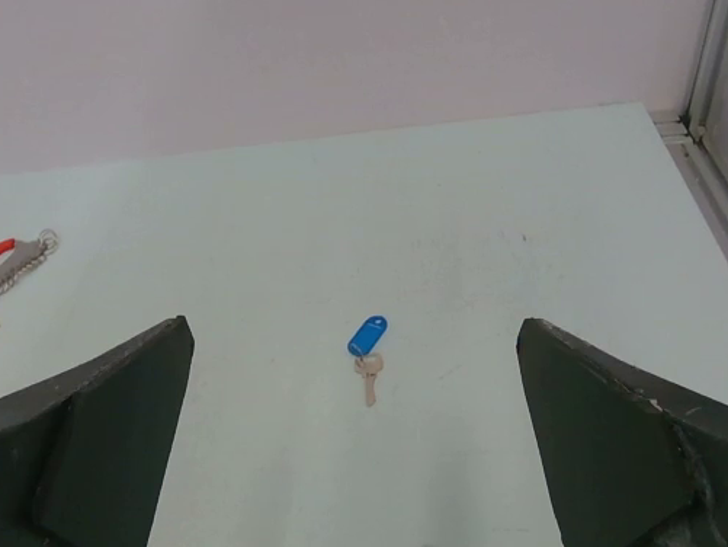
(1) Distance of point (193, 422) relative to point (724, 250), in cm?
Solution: 51.7 cm
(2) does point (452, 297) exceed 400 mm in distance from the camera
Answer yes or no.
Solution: Yes
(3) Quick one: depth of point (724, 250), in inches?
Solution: 21.3 in
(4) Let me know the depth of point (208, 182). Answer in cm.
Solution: 75.4 cm
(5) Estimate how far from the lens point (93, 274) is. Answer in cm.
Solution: 66.0 cm
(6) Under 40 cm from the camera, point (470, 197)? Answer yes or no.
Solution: No
